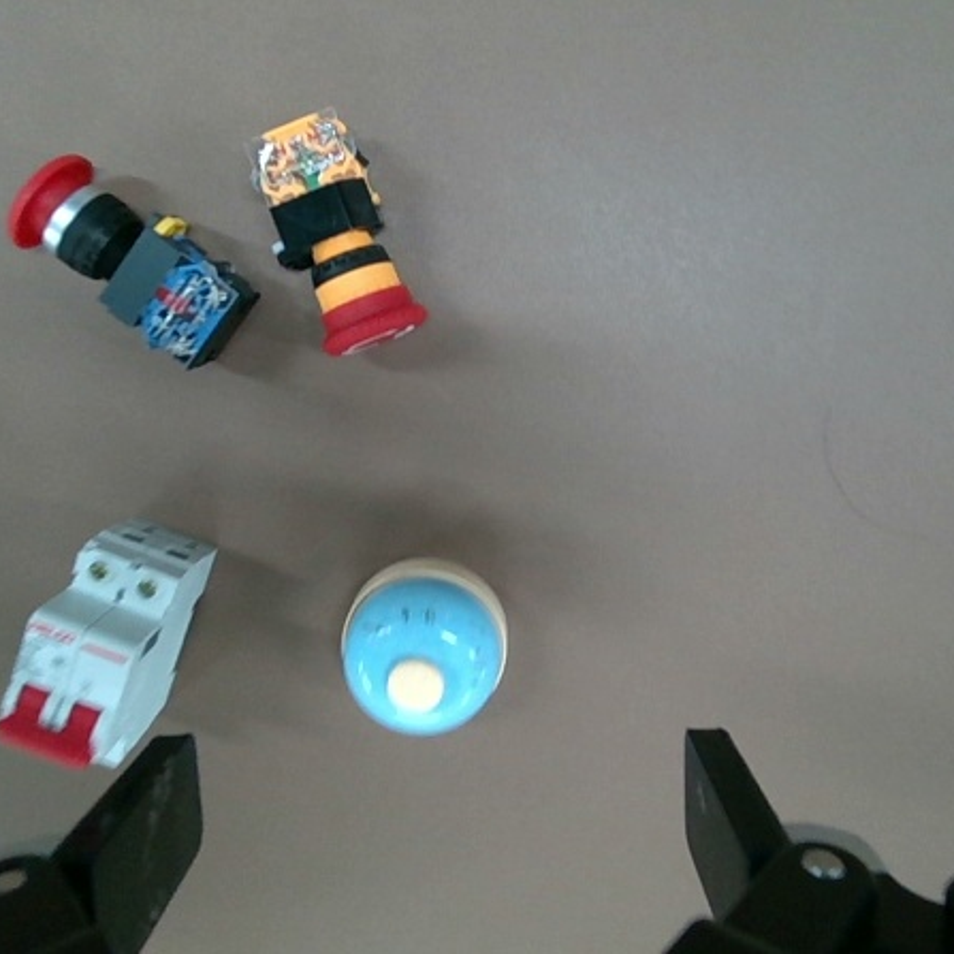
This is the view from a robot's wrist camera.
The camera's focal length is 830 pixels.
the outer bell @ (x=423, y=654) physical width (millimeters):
59
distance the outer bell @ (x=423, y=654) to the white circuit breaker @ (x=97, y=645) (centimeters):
10.7
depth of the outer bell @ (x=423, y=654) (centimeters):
29.0
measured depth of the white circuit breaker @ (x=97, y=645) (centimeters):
26.5
